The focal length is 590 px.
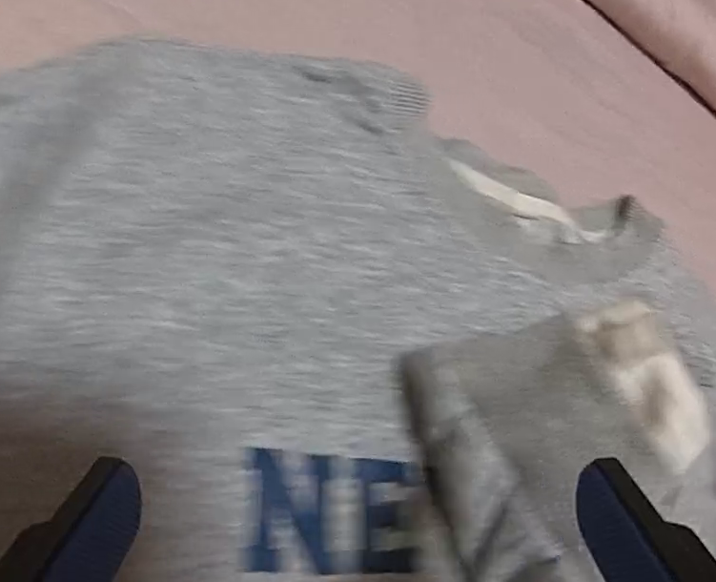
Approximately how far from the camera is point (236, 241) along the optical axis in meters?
0.172

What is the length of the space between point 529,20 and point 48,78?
33.8 cm

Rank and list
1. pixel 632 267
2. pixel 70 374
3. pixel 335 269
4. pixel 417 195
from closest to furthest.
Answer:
pixel 70 374 → pixel 335 269 → pixel 417 195 → pixel 632 267

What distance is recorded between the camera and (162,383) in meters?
0.142

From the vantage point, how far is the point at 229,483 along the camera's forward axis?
138 mm

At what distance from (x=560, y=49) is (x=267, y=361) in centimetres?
33.1

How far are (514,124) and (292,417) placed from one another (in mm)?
203

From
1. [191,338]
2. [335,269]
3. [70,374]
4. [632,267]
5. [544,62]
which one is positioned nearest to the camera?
[70,374]

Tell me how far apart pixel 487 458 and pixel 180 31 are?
0.625ft

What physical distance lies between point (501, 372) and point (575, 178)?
0.565 feet

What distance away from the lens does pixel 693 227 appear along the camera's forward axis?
340 millimetres

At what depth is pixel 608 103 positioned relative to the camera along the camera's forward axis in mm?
365

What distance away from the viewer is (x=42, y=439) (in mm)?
120

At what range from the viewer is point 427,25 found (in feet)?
0.975

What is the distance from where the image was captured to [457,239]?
0.215 meters

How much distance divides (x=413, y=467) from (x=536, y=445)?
37 millimetres

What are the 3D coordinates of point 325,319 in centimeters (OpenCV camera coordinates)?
(-1.0, 0.8, 17.4)

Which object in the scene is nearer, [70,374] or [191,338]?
[70,374]

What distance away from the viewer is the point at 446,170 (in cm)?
22.8

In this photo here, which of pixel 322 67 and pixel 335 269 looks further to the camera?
pixel 322 67

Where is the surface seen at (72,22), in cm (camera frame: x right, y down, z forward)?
(-10.8, -10.2, 18.6)

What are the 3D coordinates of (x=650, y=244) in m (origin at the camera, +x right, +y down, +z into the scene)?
(0.145, -0.024, 0.264)

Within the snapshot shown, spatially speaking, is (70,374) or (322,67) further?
(322,67)
